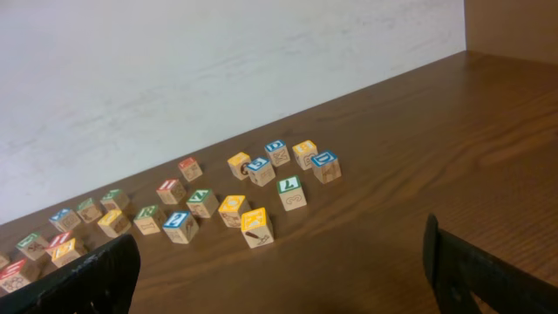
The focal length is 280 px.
Operator: need width of the block located at (256, 229)
Report lengths in centimetres. Just the number.
Robot: 3.4
